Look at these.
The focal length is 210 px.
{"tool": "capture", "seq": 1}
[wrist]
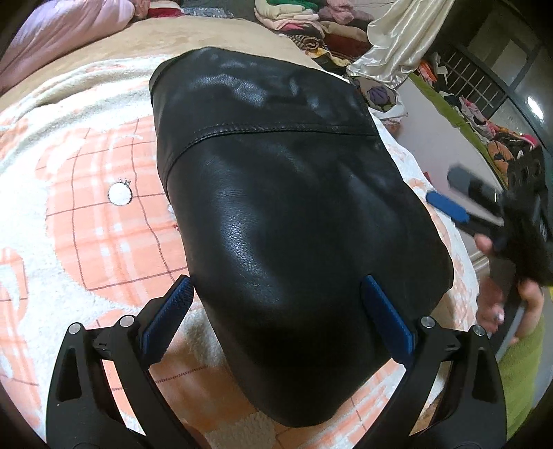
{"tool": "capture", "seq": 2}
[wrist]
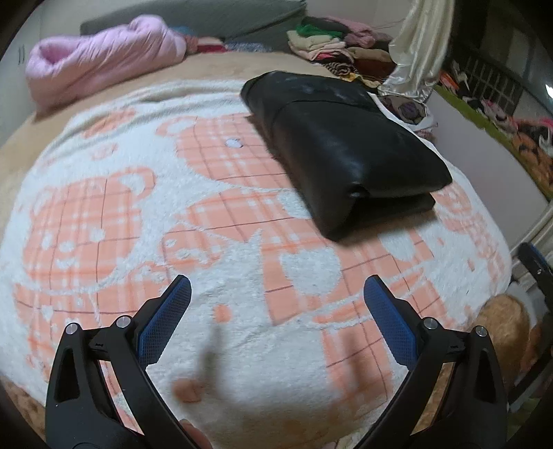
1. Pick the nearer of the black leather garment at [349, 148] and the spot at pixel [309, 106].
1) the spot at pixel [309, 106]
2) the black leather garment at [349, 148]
2
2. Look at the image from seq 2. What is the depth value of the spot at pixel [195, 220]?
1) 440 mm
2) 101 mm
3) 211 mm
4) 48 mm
3
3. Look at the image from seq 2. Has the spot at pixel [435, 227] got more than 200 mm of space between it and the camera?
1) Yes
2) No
1
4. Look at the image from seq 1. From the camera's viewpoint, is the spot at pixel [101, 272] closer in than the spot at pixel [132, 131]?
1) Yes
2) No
1
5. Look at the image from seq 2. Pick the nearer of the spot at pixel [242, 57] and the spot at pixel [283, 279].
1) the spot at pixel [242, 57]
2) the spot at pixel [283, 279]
2
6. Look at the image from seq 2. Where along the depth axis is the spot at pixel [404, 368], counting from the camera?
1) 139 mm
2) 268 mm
1
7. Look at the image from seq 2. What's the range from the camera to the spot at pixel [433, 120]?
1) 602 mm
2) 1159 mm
2
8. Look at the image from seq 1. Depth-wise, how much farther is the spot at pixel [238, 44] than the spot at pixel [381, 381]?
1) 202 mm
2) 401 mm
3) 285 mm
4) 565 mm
2
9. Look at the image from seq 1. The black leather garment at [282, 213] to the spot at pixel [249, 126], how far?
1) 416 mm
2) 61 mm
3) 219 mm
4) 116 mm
2
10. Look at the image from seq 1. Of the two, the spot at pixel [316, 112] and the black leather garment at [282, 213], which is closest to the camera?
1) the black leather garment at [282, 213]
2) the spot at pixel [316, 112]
1
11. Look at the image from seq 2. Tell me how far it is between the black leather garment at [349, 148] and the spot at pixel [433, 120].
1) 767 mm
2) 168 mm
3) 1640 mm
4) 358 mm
3
